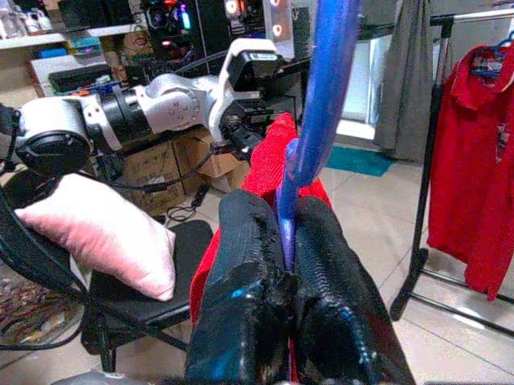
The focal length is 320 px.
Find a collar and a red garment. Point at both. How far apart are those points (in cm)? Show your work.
Collar: pixel (471, 92), depth: about 86.3 cm
Red garment: pixel (471, 192), depth: about 90.1 cm
Gap in the image plane: about 27.4 cm
Depth gap = 90.1 - 86.3 = 3.8 cm
Straight-line distance = sqrt(gap in the image plane^2 + depth gap^2) = sqrt(27.4^2 + 3.8^2) = 27.7 cm
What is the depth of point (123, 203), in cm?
85.4
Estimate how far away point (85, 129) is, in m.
0.348
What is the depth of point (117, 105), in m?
0.358
